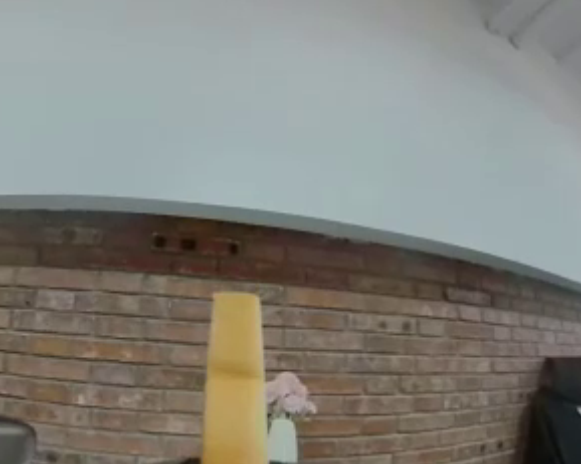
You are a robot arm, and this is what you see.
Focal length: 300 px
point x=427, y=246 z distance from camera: 83.7 cm
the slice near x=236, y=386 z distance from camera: 10.0 cm
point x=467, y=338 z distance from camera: 90.2 cm
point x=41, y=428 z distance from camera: 47.8 cm
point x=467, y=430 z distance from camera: 80.1 cm
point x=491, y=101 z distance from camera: 114.7 cm
